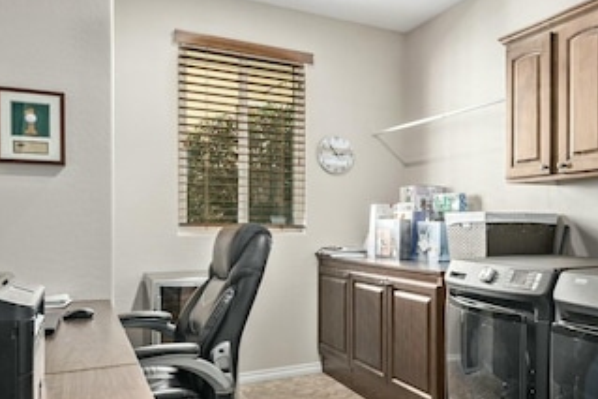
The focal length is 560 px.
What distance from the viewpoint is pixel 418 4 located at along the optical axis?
159 inches

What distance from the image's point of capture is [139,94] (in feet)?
13.0

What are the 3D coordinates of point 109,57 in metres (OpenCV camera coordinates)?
(-0.88, -0.69, 3.07)

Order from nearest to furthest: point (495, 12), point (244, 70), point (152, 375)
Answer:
point (152, 375) < point (495, 12) < point (244, 70)

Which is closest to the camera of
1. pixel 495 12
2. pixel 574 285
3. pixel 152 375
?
pixel 574 285

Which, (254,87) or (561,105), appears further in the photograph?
(254,87)

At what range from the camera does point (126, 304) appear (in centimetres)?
389

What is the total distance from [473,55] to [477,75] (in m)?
0.16

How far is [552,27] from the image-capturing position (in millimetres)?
2715

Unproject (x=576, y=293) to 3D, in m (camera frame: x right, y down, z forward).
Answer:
(0.95, 0.32, 1.76)

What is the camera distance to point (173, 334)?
282cm

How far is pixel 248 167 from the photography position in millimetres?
4194

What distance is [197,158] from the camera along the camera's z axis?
4.10 metres

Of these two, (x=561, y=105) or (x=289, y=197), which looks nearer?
(x=561, y=105)

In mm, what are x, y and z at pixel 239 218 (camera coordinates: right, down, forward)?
(-389, 139, 4164)

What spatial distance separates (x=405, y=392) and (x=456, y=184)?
5.01ft

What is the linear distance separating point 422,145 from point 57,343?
3031mm

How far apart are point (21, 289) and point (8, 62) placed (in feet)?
6.28

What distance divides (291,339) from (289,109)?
1.71 metres

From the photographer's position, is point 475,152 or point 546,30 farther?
point 475,152

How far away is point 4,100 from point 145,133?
1.12 metres

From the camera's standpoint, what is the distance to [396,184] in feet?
15.0

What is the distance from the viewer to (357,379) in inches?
145
